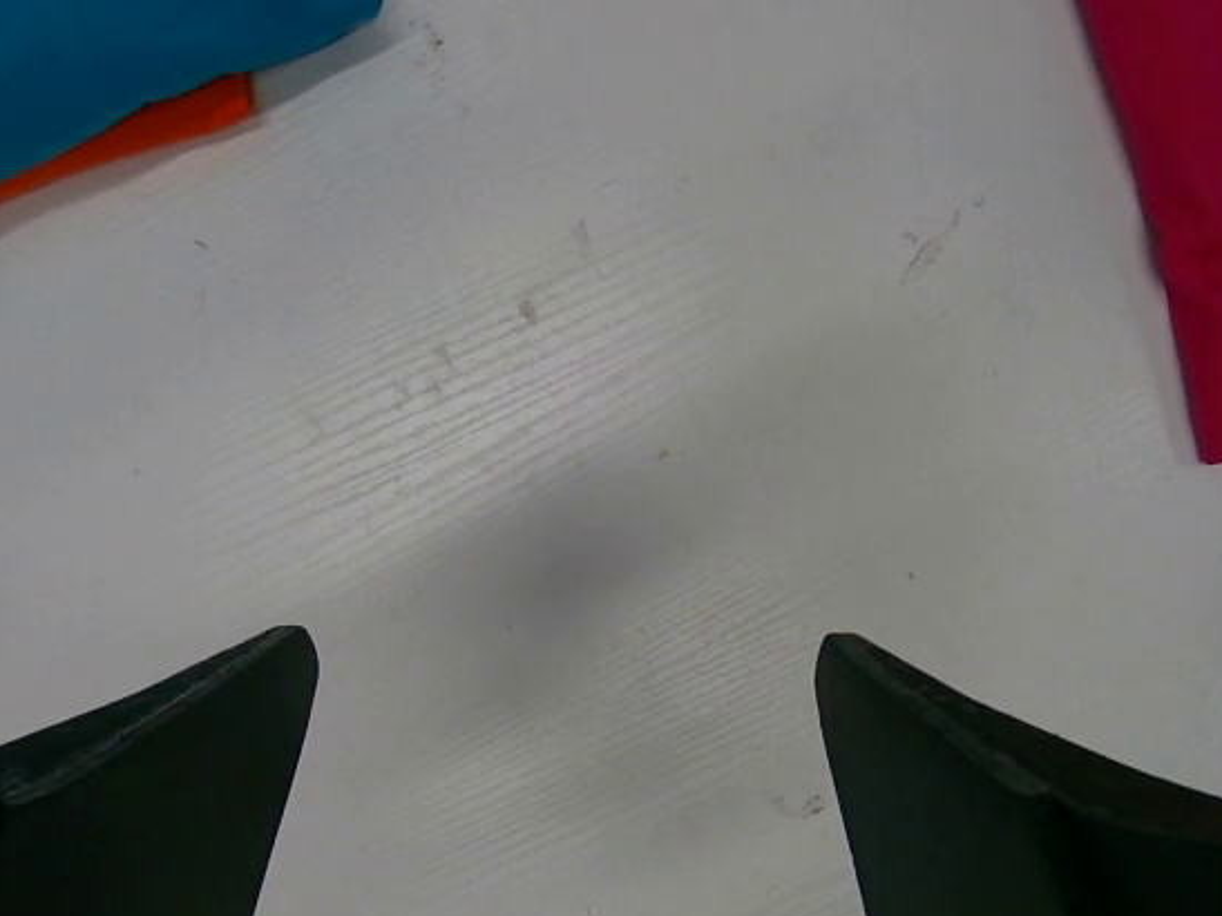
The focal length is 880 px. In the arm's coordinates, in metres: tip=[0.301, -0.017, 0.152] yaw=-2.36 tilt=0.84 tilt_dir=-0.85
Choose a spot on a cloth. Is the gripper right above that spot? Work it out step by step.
Cloth: pixel (1214, 79)
Where the gripper would land: (552, 585)
Gap right in the image ≈ 0.203 m
Gap up in the image ≈ 0.161 m
Image right, in the arm's axes = (cos(yaw), sin(yaw)) = (cos(-2.36), sin(-2.36)) = (-0.710, -0.704)
Image up, in the arm's axes = (-sin(yaw), cos(yaw)) = (0.704, -0.710)
Move = gap right * image right + gap up * image up = 0.203 * (-0.710, -0.704) + 0.161 * (0.704, -0.710) = (-0.031, -0.257) m
Target = tip + move = (0.301, -0.017) + (-0.031, -0.257) = (0.270, -0.274) m
Length of the move = sqrt((-0.031)^2 + (-0.257)^2) = 0.259 m
Lined up (within 0.02 m)? 0.259 >= 0.02, so no
